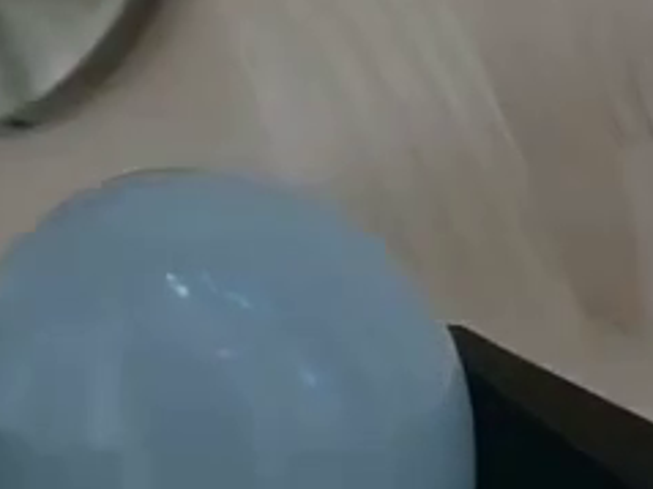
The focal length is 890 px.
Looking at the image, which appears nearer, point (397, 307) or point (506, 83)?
point (397, 307)

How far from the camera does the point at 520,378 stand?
9.6 cm

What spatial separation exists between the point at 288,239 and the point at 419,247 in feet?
0.318

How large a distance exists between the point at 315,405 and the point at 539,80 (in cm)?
11.3

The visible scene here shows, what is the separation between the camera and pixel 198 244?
0.085m

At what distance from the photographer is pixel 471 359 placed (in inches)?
3.92

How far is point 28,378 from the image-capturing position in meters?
0.081

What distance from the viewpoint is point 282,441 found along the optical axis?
3.26 inches

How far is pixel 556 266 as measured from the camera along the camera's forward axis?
0.181 meters

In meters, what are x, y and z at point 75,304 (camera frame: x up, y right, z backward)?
(-0.006, -0.024, -0.082)

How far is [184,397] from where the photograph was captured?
0.267ft

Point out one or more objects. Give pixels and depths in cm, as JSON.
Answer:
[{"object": "white frosted lightbulb", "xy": [203, 402], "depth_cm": 8.2}]

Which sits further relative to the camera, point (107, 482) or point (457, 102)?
point (457, 102)

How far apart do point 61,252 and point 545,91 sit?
11.8cm

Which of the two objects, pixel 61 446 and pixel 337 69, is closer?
pixel 61 446

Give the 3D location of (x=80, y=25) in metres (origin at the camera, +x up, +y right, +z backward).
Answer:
(0.047, -0.053, -0.184)

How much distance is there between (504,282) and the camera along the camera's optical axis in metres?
0.182
